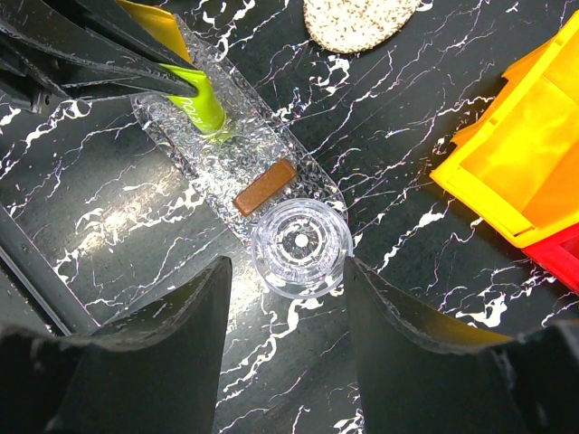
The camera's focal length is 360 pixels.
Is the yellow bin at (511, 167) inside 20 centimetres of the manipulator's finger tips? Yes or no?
no
